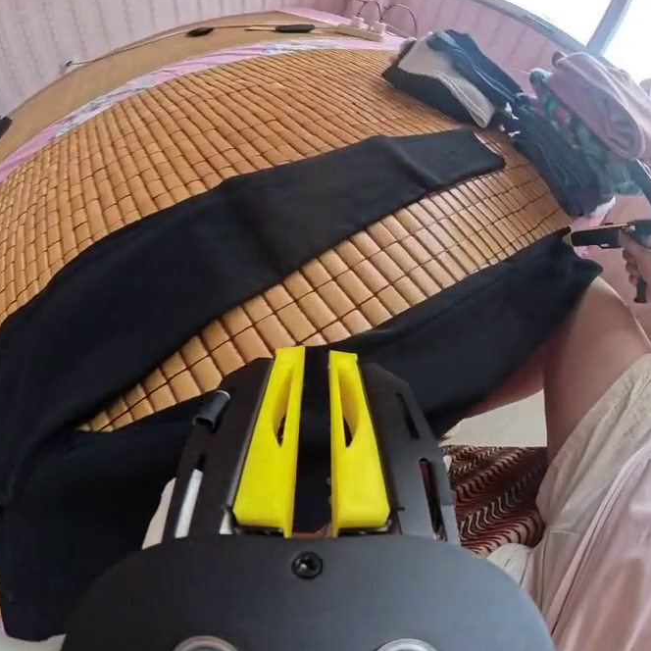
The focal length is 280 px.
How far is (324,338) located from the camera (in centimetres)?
29.2

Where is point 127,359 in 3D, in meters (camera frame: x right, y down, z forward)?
(-0.211, 0.032, 0.247)

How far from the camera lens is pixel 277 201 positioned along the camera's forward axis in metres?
0.351

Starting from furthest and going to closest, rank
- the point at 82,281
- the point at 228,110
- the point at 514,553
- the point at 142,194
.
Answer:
the point at 228,110
the point at 142,194
the point at 82,281
the point at 514,553

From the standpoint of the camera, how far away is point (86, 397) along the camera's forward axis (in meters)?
0.222

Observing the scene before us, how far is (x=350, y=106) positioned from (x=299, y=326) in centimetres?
51.7

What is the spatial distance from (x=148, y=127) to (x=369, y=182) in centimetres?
46.5

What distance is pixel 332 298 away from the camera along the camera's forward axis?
0.309 m

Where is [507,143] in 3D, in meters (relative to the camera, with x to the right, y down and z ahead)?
(0.464, -0.473, 0.531)

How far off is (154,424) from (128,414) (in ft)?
0.119

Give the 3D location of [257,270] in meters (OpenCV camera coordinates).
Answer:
(-0.078, -0.065, 0.310)

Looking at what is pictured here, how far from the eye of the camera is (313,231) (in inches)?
13.33

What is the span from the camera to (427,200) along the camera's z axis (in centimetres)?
39.0

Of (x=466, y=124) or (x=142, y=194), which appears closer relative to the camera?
(x=142, y=194)

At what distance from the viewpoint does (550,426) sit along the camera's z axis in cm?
32.8

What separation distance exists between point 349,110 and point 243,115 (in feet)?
0.702

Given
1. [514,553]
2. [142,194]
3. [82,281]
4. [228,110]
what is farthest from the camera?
[228,110]

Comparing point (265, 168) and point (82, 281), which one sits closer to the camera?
point (82, 281)

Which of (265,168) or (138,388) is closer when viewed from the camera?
(138,388)

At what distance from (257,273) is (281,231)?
2.61 inches

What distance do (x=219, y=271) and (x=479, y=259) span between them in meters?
0.351

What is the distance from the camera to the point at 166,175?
0.361 m

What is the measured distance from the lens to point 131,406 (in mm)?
236
